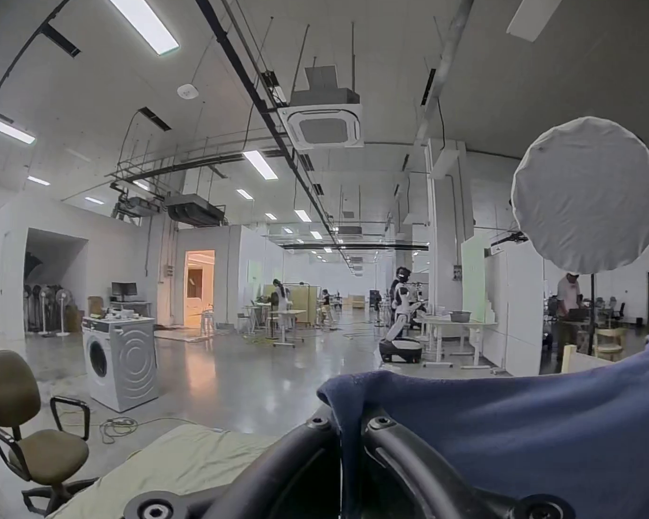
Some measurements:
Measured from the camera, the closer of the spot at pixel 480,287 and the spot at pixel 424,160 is the spot at pixel 480,287.
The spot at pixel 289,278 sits 7.7 metres from the camera.
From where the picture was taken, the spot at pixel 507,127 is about 5.0 metres away.
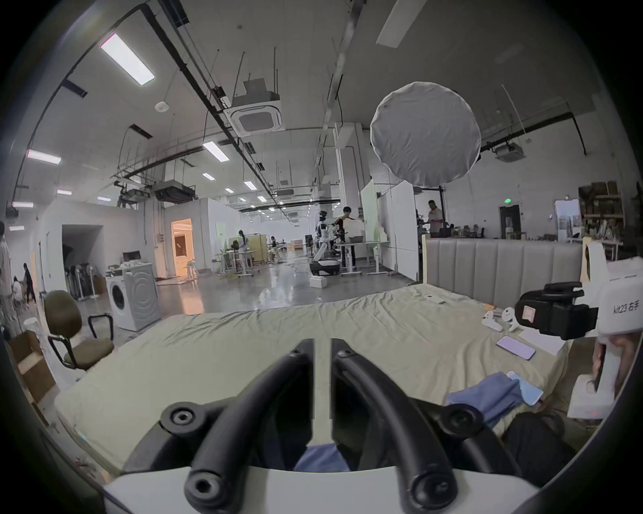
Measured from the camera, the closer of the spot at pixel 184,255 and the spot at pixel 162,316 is the spot at pixel 162,316.
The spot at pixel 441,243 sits 1.1 metres from the camera.
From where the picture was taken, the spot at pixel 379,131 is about 1.2 metres away.
